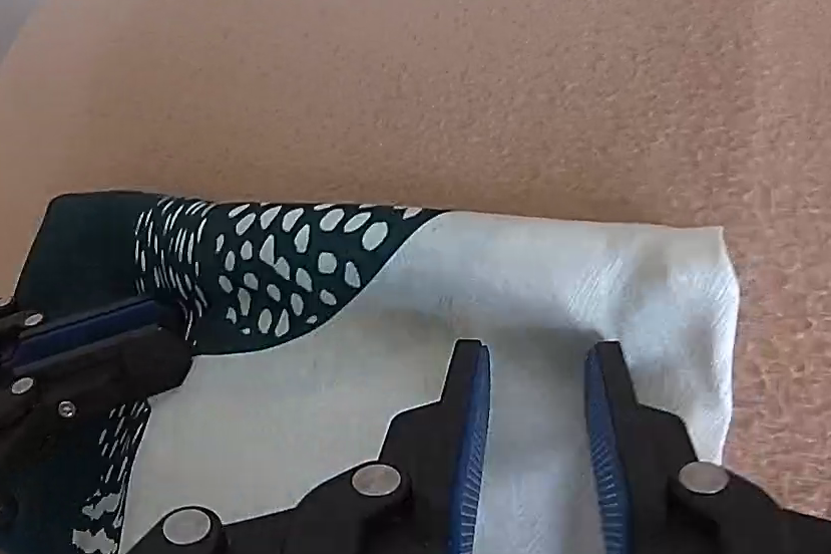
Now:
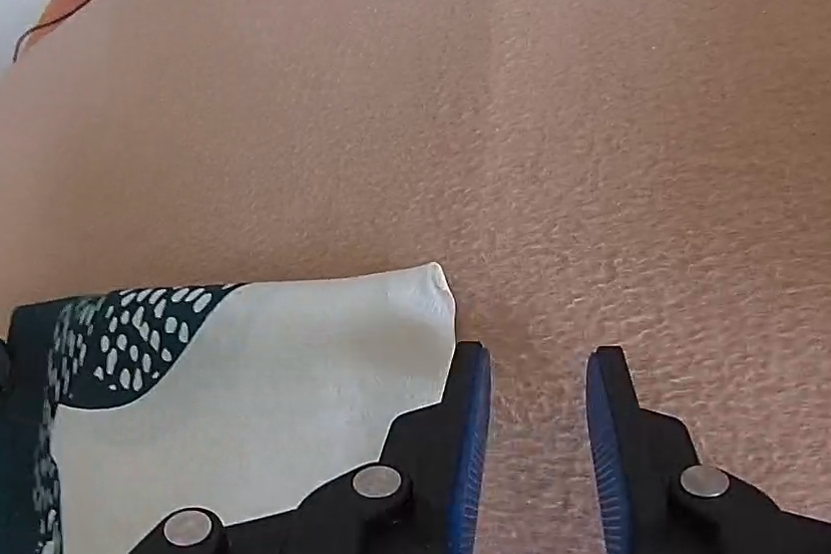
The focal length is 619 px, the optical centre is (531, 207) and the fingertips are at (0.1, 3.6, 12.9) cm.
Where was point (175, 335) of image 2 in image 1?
[338, 277]
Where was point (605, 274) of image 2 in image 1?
out of view
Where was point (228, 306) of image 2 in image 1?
[423, 244]
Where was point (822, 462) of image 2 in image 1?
out of view
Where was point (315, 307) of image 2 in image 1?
[562, 254]
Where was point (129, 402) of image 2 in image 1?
[266, 349]
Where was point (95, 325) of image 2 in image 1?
[202, 261]
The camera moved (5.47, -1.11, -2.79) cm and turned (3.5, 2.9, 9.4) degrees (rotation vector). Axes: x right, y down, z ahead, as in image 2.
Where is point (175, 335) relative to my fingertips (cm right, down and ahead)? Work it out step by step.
Same point in image 1: (338, 277)
Lens distortion: too large to triangulate
Depth ≈ 15.7 cm
Right of the camera ≈ -10.4 cm
Down from the camera ≈ 3.8 cm
From the fingertips = (right, down, depth) - fingertips = (-10.4, 3.8, 15.7) - (0.1, 3.6, 12.9) = (-10.5, 0.2, 2.8) cm
Would closing now pinch that exact spot? no
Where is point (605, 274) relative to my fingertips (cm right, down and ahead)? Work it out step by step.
Same point in image 1: out of view, so can't triangulate
Depth ≈ 14.7 cm
Right of the camera = (x - centre x) × depth / focal length = (605 - 531) × 14.7 / 619 = 1.8 cm
Down from the camera = (y - centre y) × depth / focal length = (274 - 207) × 14.7 / 619 = 1.6 cm
From the fingertips = (right, down, depth) - fingertips = (1.8, 1.6, 14.7) - (0.1, 3.6, 12.9) = (1.7, -2.0, 1.8) cm
Would closing now pinch that exact spot? no
